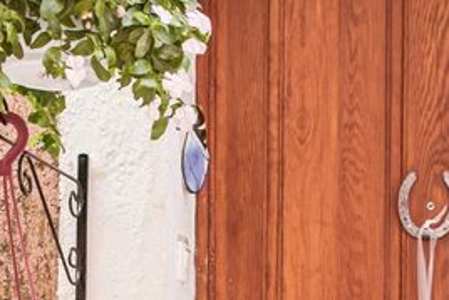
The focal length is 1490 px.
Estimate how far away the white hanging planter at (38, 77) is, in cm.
246.5
